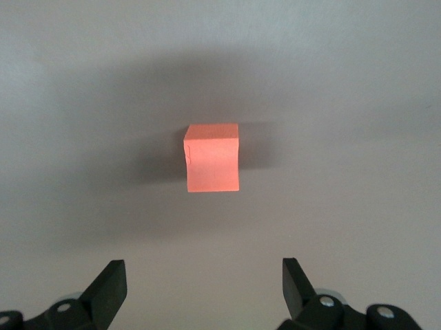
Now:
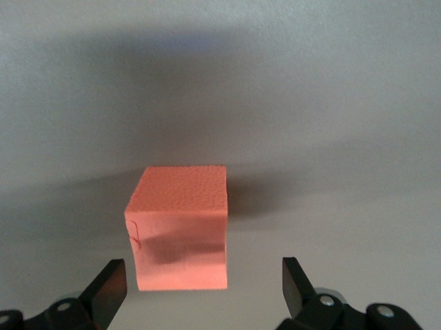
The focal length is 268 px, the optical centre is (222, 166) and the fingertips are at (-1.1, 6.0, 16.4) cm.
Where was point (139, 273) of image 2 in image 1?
[189, 179]
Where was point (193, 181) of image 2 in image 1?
[219, 129]
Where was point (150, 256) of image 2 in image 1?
[195, 168]
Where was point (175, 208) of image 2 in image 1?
[210, 138]
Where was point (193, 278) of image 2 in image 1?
[220, 182]
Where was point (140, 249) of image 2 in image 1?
[191, 163]
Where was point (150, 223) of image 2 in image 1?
[197, 146]
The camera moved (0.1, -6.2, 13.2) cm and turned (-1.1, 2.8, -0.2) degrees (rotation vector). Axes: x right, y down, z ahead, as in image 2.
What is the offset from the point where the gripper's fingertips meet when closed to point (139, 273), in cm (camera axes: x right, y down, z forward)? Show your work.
Match in image 1: (189, 179)
Lens distortion: small
Corrected for the turn = (189, 179) rotated by (1.1, -2.8, 0.2) degrees = (176, 174)
Disparity in y = 174 - 273 = -99 px
Pixels from centre = 174 - 166 = 8 px
Depth = (focal length * move down - pixels from centre * move ahead) / disparity = (268 * (-6.2) - 8 * 13.2) / (-99) = (-1661.6 - 105.6) / (-99) = -1767.2 / (-99) = 17.9 cm
Right of the camera: about -5.6 cm
Down from the camera: about 7.3 cm
Offset = (right, down, depth) - fingertips = (-5.6, 7.3, 17.9) - (-1.1, 6.0, 16.4) = (-4.5, 1.3, 1.5) cm
Between the fingers? maybe
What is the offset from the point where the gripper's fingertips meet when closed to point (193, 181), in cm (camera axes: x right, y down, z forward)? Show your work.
Match in image 1: (219, 129)
Lens distortion: small
Corrected for the turn = (219, 129) rotated by (1.1, -2.8, 0.2) degrees = (206, 124)
Disparity in y = 124 - 181 = -57 px
Pixels from centre = 124 - 166 = -42 px
Depth = (focal length * move down - pixels from centre * move ahead) / disparity = (268 * (-6.2) - (-42) * 13.2) / (-57) = (-1661.6 - (-554.4)) / (-57) = -1107.2 / (-57) = 19.4 cm
Right of the camera = (x - centre x) * depth / focal length = (193 - 222) * 19.4 / 268 = -2.1 cm
Down from the camera = (y - centre y) * depth / focal length = (181 - 166) * 19.4 / 268 = 1.1 cm
Offset = (right, down, depth) - fingertips = (-2.1, 1.1, 19.4) - (-1.1, 6.0, 16.4) = (-1.0, -4.9, 3.0) cm
Between the fingers? no
